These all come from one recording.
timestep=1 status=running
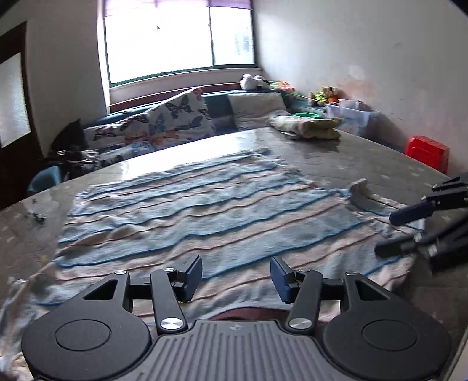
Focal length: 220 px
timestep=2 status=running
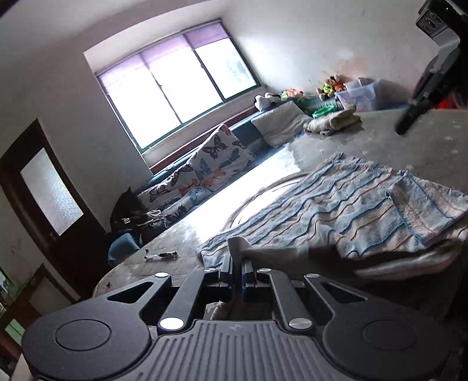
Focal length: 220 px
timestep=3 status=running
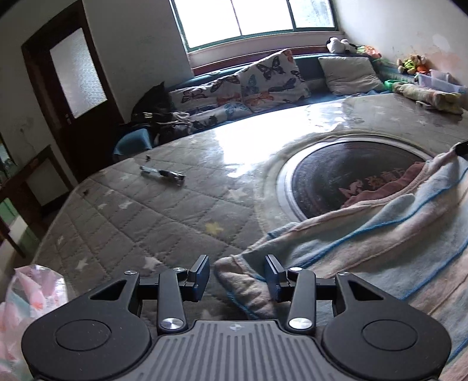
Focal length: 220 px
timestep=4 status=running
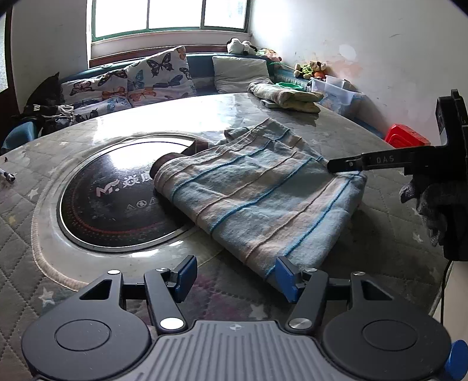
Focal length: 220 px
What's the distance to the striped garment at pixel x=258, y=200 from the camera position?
0.218 m.
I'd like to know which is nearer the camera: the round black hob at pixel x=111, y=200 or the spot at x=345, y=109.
The round black hob at pixel x=111, y=200.
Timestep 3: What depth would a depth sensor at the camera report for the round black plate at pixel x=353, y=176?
0.243 m.
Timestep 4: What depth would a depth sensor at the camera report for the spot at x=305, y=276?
0.096 m.
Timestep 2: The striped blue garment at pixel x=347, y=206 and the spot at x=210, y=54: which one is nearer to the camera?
The striped blue garment at pixel x=347, y=206.
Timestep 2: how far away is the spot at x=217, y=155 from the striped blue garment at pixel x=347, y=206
1.865 m.
